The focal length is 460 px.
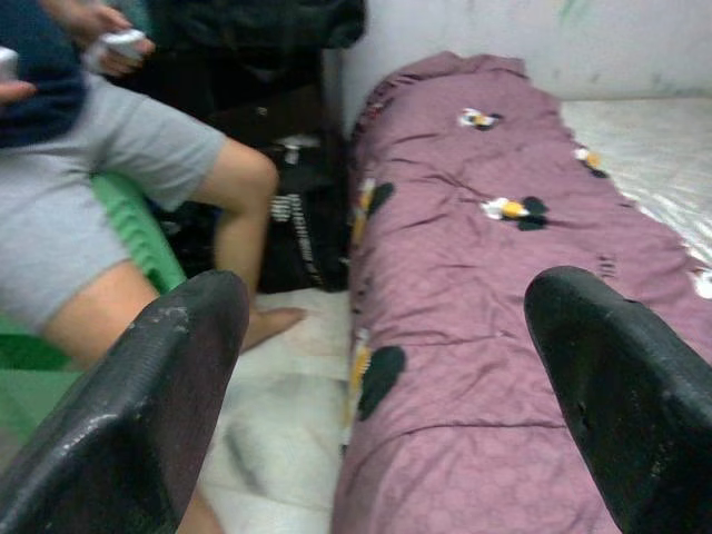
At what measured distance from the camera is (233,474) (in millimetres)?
893

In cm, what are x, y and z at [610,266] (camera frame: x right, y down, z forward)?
(37.5, -0.2, 67.9)

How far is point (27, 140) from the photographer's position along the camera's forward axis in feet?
1.948

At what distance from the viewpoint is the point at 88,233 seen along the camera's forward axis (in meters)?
0.564

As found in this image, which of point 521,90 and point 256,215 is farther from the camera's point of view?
point 521,90

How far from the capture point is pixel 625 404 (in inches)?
2.69

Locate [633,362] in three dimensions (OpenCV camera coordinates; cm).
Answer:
(3.9, 1.4, 6.5)

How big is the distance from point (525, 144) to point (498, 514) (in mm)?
873

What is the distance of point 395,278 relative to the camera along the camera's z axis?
699 mm

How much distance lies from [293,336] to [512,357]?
0.712 metres

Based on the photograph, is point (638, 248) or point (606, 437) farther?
point (638, 248)

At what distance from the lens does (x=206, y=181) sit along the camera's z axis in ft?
2.765

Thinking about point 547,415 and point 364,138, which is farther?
point 364,138

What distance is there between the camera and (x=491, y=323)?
0.586 metres

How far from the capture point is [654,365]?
2.45 inches

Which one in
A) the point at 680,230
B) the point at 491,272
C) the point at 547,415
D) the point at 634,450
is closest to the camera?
the point at 634,450

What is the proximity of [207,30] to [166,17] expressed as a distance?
0.469 ft

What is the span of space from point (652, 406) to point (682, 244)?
81.0 cm

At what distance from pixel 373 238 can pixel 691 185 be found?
0.677m

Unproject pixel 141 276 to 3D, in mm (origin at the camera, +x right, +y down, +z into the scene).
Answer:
(-284, 11, 587)

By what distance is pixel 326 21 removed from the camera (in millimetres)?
981

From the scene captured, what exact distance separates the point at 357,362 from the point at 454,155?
568mm

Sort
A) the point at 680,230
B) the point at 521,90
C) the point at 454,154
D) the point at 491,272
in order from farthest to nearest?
the point at 521,90 → the point at 454,154 → the point at 680,230 → the point at 491,272
